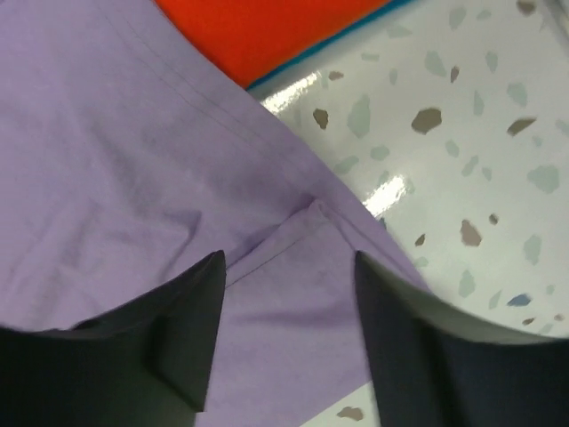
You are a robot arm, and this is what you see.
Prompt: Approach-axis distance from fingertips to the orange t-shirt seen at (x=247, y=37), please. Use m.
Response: 0.066 m

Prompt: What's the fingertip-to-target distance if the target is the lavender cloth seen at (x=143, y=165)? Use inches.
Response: 4.8 in

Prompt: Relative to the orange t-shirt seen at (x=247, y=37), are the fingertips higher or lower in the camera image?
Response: lower

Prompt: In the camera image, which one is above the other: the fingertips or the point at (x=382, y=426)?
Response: the fingertips

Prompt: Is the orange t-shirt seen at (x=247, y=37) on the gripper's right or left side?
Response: left

